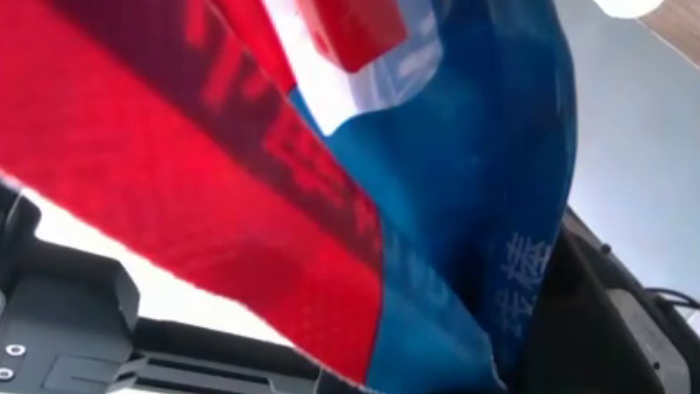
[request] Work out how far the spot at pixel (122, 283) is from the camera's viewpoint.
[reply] 29.9 cm
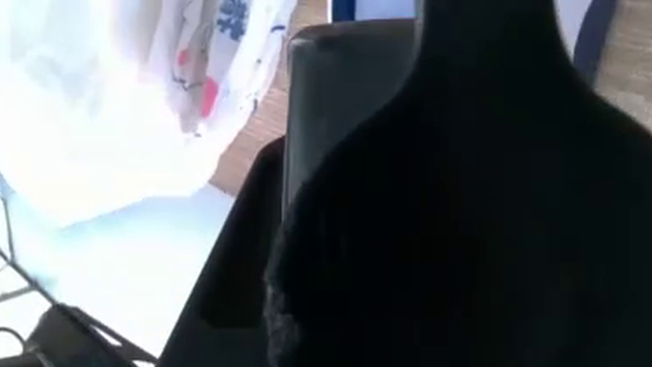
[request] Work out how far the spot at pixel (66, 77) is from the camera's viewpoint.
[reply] 35.6 cm
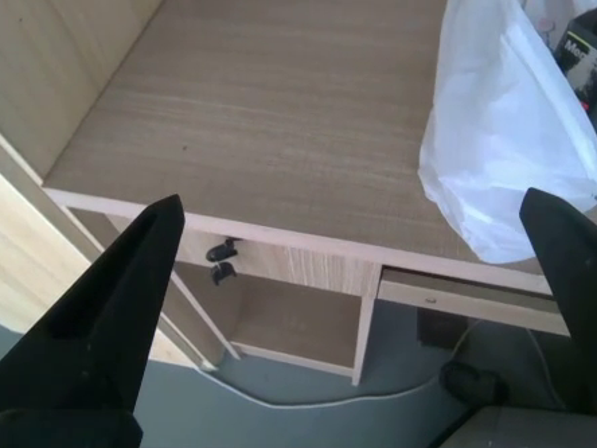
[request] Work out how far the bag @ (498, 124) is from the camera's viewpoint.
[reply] 26.3 cm
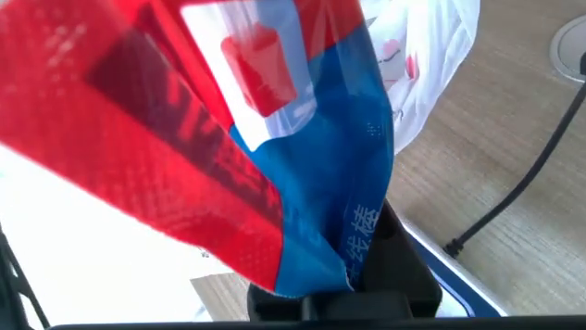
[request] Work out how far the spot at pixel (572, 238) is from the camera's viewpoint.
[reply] 20.3 cm
